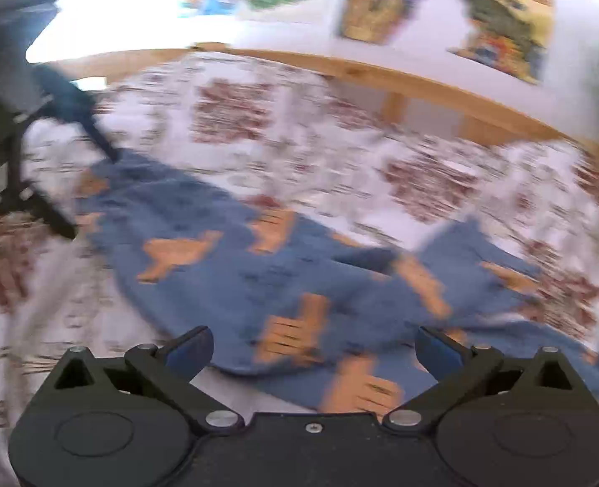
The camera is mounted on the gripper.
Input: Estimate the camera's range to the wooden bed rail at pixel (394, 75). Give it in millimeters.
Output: 617
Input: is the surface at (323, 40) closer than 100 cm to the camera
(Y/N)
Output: Y
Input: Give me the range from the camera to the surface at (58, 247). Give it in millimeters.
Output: 260
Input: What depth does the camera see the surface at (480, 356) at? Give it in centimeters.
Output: 7.6
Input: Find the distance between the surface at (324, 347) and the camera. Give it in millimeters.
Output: 204
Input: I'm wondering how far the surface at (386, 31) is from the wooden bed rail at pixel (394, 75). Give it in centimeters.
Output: 13.9
